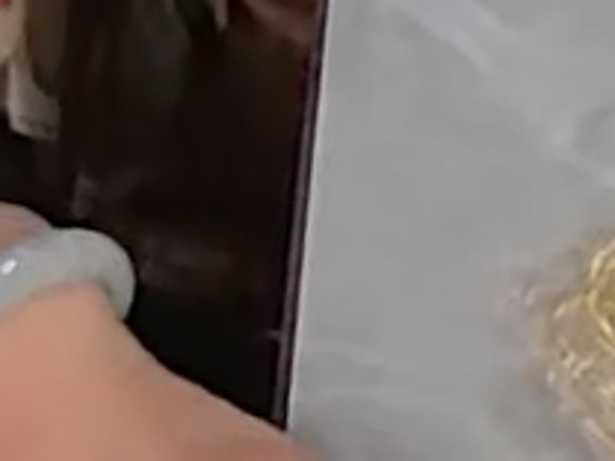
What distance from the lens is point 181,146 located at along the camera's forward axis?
31.44 inches

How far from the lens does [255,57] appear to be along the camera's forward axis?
0.789 m

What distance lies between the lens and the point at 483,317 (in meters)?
0.374

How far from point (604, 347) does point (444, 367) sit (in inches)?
1.36

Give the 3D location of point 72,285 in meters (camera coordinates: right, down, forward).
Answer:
(-0.046, 0.011, 0.339)

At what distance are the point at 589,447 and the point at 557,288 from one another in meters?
0.035

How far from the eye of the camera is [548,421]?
368 millimetres

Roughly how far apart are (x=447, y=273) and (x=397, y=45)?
55mm

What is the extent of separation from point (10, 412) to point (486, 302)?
108 mm

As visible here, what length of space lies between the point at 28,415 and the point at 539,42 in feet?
0.489

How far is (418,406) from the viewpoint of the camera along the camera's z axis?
37.2 centimetres

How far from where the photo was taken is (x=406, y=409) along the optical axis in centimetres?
37.2

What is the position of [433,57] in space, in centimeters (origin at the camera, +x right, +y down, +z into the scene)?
(2.9, -3.9, 39.3)

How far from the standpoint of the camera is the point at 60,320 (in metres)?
0.336

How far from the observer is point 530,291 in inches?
14.72

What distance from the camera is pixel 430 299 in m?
0.376

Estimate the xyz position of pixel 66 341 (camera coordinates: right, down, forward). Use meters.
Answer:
(-0.046, 0.021, 0.334)

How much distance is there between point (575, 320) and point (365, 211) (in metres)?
0.052
